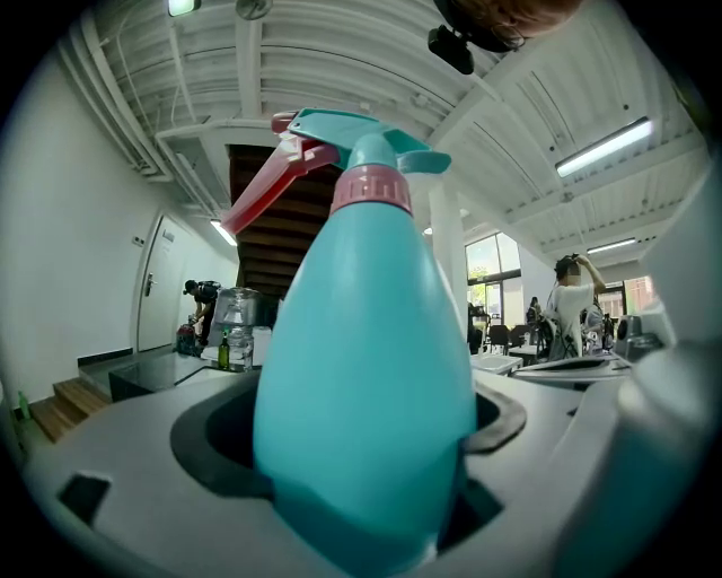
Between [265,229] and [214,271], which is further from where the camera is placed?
[214,271]

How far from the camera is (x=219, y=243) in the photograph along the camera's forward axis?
3.340 metres

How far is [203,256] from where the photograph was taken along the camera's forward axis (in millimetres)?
2831

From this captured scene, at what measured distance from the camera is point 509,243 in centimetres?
515.4

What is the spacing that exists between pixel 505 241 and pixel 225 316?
827.9cm

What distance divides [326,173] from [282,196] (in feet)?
2.095

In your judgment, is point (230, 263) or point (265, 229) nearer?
point (265, 229)

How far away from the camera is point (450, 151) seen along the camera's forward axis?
1.406 metres

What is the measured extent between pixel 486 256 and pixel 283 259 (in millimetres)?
7443

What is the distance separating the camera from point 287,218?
2.079 meters

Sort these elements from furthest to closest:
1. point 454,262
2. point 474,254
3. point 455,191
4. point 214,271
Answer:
1. point 474,254
2. point 214,271
3. point 455,191
4. point 454,262

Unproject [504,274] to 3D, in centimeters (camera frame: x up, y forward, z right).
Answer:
(48.5, 527.6, 537.3)

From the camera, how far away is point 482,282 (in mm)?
6193

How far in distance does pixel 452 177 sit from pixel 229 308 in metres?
2.975

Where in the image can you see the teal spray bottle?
(362,384)

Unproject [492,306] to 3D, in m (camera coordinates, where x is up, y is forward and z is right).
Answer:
(-0.731, 5.668, 5.100)

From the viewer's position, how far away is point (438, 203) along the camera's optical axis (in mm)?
1613

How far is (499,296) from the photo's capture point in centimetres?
547.0
